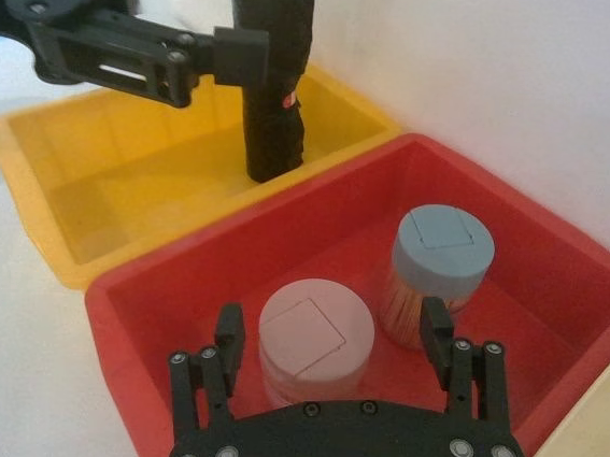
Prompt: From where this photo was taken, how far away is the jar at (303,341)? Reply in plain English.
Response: 17.6 centimetres.

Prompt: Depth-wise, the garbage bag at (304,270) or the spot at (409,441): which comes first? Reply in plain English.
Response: I'd need a view that shows the garbage bag, and this one doesn't.

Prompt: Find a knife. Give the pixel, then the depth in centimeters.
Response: No knife in view, so I can't say.

